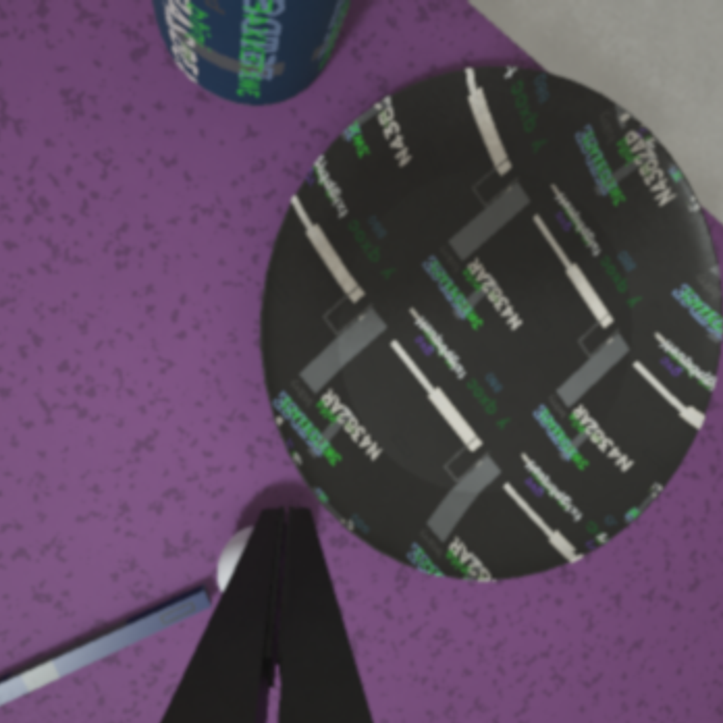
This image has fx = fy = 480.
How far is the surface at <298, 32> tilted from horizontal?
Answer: Roughly 90°
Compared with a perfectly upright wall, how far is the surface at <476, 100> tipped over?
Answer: Roughly 64°
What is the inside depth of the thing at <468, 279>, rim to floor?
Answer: Roughly 1.7 centimetres
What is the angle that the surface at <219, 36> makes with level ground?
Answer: Roughly 90°
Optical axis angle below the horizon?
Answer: Roughly 73°
